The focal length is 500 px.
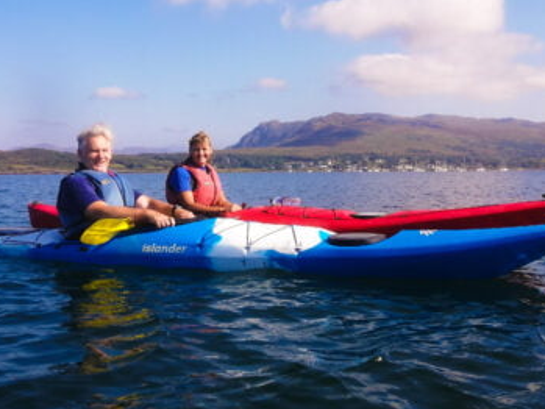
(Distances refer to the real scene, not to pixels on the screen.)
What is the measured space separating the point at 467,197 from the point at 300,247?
102 feet

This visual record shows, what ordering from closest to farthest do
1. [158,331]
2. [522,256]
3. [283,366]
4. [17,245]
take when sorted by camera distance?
[283,366] < [158,331] < [522,256] < [17,245]

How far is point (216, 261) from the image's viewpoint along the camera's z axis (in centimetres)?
895

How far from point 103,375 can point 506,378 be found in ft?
11.9

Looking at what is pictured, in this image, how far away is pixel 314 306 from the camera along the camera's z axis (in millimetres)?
7083

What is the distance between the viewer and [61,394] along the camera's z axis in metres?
4.22

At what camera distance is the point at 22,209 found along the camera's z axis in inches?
1005

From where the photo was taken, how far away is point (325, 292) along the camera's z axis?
7866 mm

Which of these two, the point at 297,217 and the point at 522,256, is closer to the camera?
the point at 522,256

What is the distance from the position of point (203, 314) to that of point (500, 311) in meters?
3.93

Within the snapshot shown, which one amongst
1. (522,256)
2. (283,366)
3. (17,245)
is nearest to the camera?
(283,366)

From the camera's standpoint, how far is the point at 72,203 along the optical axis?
8885 millimetres

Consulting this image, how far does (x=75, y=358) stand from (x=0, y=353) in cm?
86

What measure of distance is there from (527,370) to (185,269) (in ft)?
18.5

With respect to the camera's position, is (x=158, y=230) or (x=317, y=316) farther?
(x=158, y=230)

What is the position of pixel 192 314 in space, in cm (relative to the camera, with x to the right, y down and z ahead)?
(-105, 142, 661)

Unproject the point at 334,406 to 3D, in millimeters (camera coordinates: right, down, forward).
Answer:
(479, 1591, 4186)

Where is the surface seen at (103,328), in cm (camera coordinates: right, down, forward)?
(-200, 146, 596)

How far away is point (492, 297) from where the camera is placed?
781 centimetres

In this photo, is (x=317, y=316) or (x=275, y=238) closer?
(x=317, y=316)

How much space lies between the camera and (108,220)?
9112mm

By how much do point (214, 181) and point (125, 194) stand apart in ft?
7.60

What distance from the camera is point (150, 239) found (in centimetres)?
909
